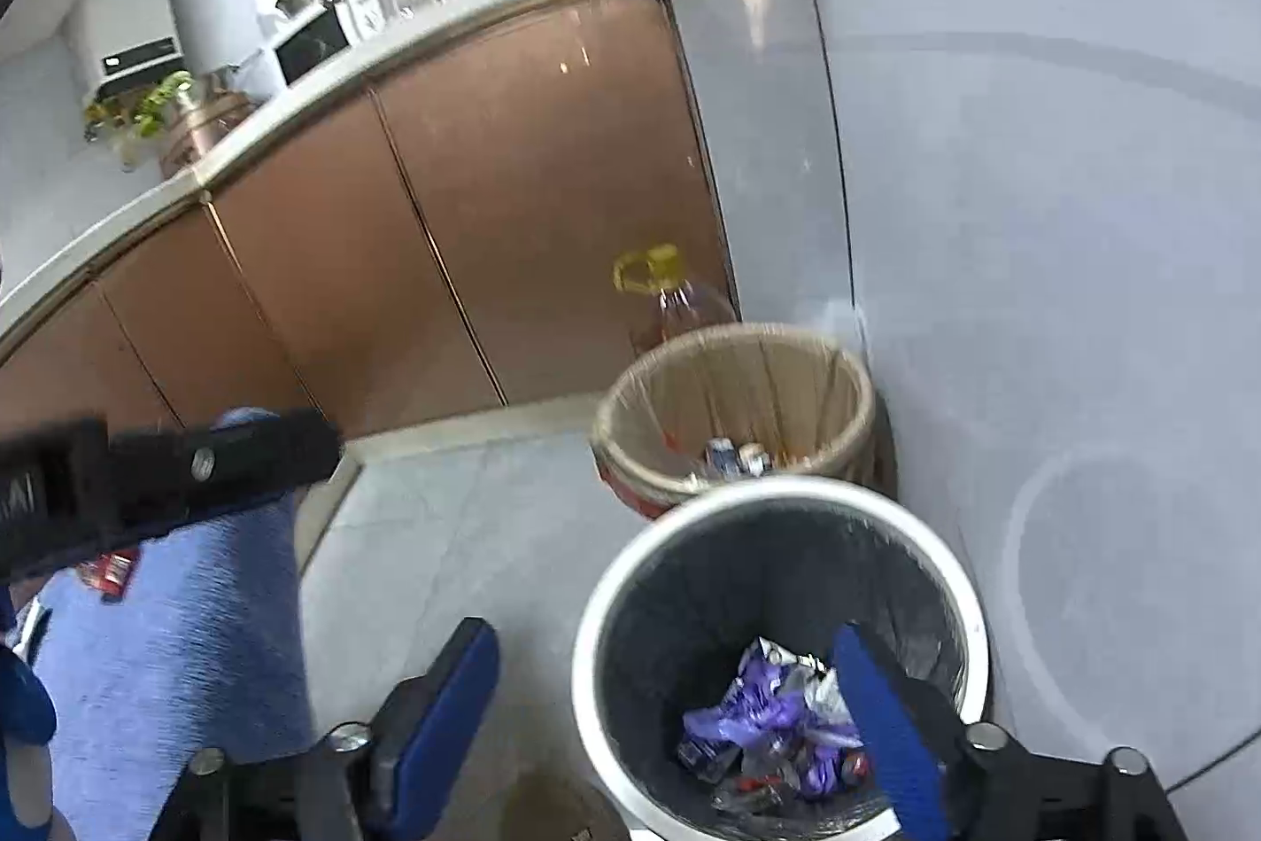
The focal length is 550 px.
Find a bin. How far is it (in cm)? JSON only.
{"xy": [782, 385], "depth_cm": 64.8}
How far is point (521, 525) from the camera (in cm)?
88.9
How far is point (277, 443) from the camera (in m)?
0.10
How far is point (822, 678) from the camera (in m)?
0.45
